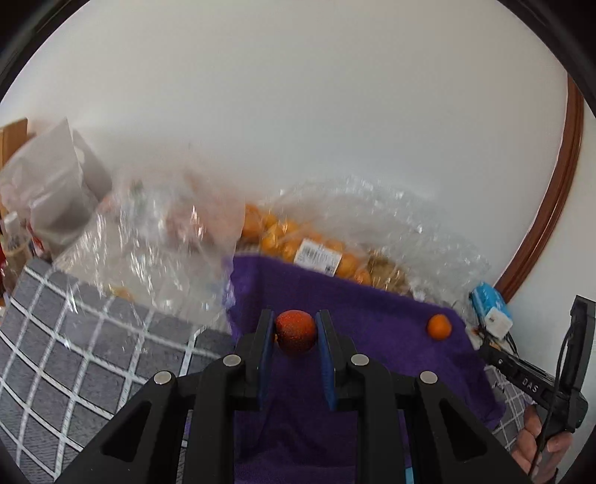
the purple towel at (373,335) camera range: 251 mm.
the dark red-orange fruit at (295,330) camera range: 108 mm.
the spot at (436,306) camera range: 294 mm.
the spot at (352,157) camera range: 338 mm.
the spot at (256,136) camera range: 317 mm.
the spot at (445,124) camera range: 295 mm.
